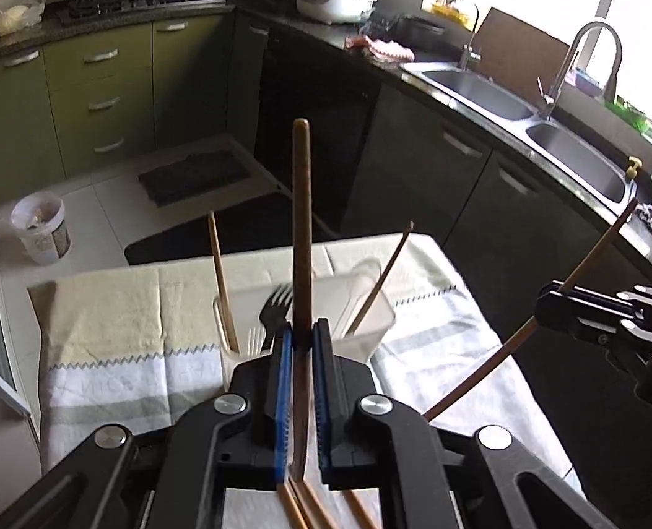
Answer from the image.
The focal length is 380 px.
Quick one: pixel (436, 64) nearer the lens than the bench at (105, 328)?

no

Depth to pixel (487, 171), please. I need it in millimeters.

918 millimetres

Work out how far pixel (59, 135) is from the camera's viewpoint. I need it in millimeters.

1256 millimetres

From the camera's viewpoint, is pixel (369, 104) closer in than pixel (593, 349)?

no

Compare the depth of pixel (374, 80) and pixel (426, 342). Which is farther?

pixel (374, 80)

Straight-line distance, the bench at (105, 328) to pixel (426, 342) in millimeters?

415 millimetres

